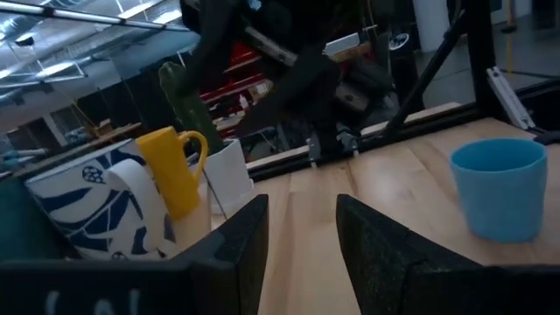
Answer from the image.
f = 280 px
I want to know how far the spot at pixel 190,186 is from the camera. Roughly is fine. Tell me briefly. Close to 14 in.
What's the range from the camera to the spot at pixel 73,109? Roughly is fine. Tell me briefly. About 172 in.
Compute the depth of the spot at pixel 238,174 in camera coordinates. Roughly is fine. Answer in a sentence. The depth is 25 in.
